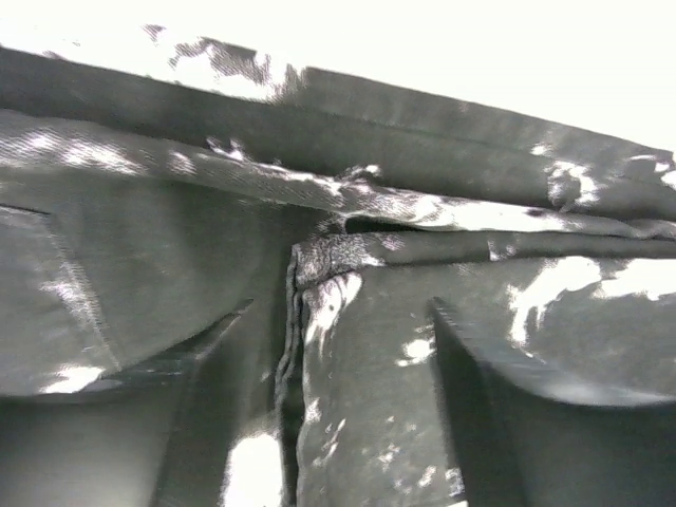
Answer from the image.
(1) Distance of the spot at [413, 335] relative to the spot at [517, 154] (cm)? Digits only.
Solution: 9.4
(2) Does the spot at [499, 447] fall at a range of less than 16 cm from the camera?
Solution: yes
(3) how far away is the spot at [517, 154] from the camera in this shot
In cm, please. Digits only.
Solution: 18.4
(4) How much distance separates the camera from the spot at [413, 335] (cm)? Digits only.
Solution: 19.1
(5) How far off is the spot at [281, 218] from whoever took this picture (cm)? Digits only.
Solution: 15.4
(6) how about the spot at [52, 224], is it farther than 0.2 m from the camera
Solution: no
